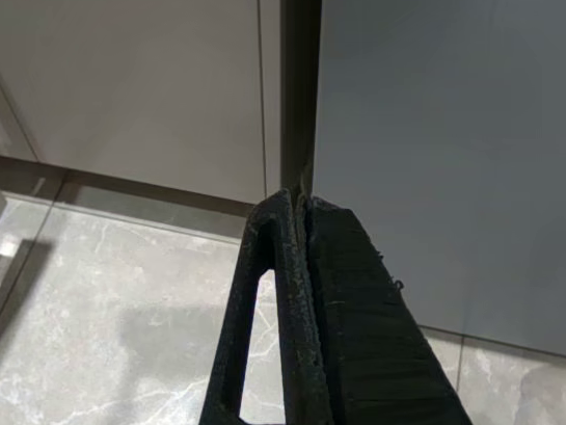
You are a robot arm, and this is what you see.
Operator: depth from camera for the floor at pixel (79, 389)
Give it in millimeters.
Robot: The camera is 786 mm from the floor at pixel (79, 389).
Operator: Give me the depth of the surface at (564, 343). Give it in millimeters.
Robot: 737 mm, roughly.
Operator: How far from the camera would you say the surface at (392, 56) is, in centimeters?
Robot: Approximately 47.3 cm.
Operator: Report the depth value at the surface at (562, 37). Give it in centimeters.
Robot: Approximately 42.8 cm.
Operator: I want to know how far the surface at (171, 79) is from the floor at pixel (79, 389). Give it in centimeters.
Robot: I get 39.3 cm.
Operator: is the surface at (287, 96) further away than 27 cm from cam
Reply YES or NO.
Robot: YES.
